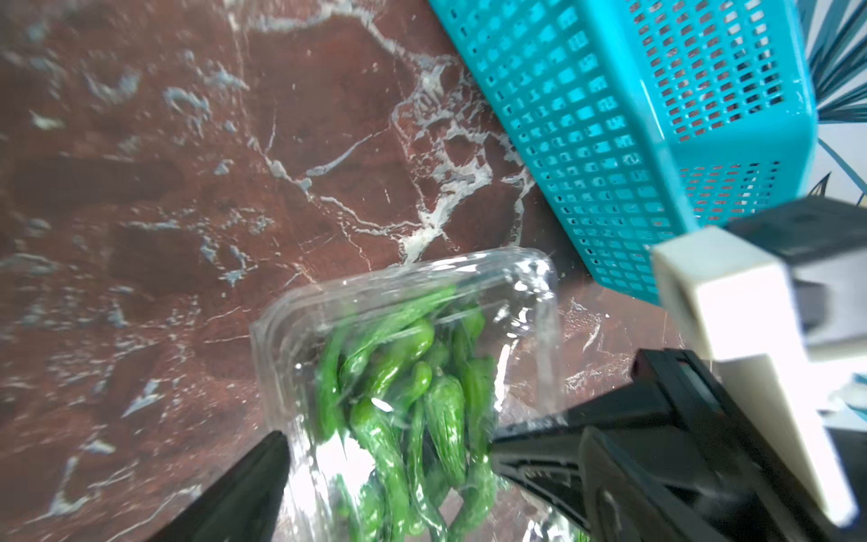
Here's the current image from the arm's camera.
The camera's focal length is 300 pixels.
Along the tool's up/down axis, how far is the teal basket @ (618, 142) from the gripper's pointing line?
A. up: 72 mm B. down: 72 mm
A. up: 72 mm
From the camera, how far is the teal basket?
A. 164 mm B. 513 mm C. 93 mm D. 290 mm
A. 164 mm
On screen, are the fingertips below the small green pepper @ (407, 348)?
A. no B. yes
B. yes
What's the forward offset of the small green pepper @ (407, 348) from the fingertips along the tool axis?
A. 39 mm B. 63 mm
B. 63 mm
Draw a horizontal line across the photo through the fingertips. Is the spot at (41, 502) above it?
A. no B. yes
A. no
